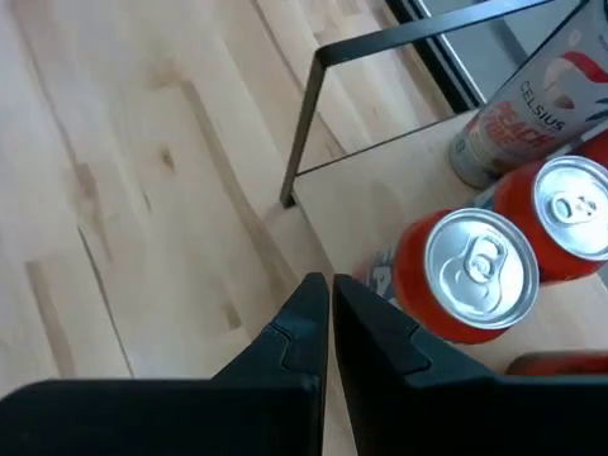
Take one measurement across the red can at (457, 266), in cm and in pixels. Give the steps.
True span ≈ 6.2 cm
Edges: (404, 230), (525, 314)
Span in the image = sqrt((525 - 404)^2 + (314 - 230)^2) = 147 px
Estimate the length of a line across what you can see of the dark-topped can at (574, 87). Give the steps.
True span ≈ 5.5 cm
Edges: (546, 41), (596, 123)
Span in the image = sqrt((596 - 546)^2 + (123 - 41)^2) = 96 px
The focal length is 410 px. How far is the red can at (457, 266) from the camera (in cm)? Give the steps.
Depth = focal length * true span / span in the image = 410 * 6.2 / 147 = 17.3 cm
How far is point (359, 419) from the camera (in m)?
0.081
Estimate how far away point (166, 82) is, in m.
0.372
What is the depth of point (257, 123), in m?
0.373
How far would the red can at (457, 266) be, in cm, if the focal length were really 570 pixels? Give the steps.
Depth = focal length * true span / span in the image = 570 * 6.2 / 147 = 24.0 cm
